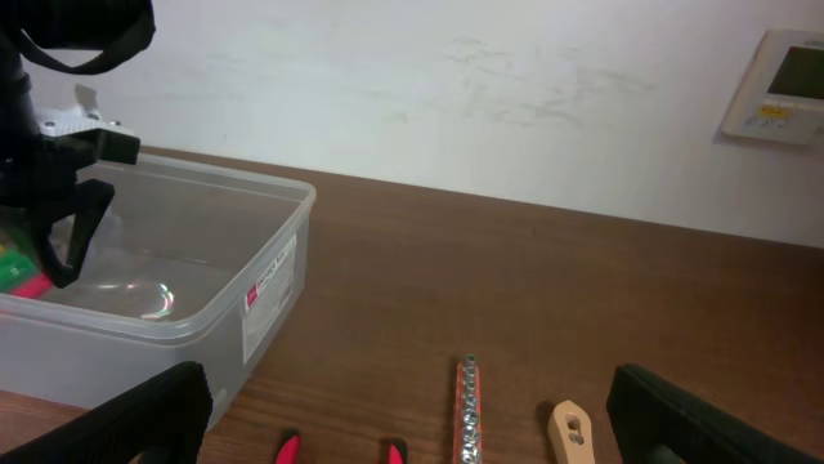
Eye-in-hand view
Query: Would it be wrong to say the gripper is to the right of the wooden handle in the wrist camera image?
Result: Yes
Query: Taking max over x of the image's centre point and the wooden handle, which would be picked, the object or the centre?
Result: The object
